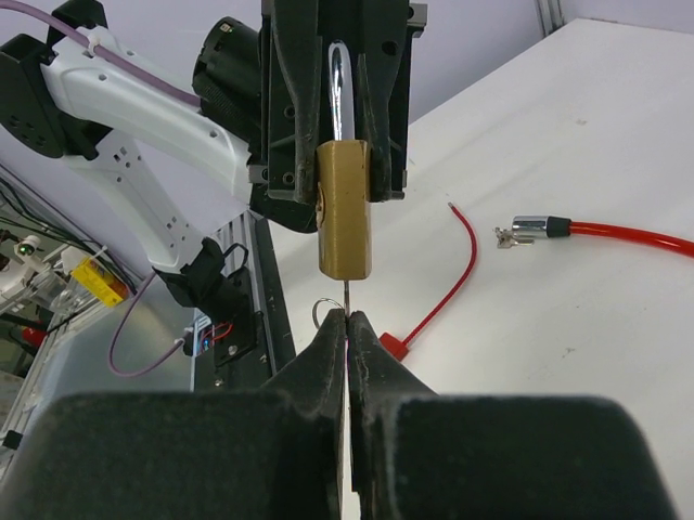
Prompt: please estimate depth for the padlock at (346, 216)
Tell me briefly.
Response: 11.7 centimetres from the camera.

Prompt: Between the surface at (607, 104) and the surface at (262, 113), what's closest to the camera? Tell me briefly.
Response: That's the surface at (262, 113).

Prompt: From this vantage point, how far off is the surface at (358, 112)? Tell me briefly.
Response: About 14.9 centimetres from the camera.

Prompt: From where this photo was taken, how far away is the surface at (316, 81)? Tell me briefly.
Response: Looks like 15.6 centimetres.

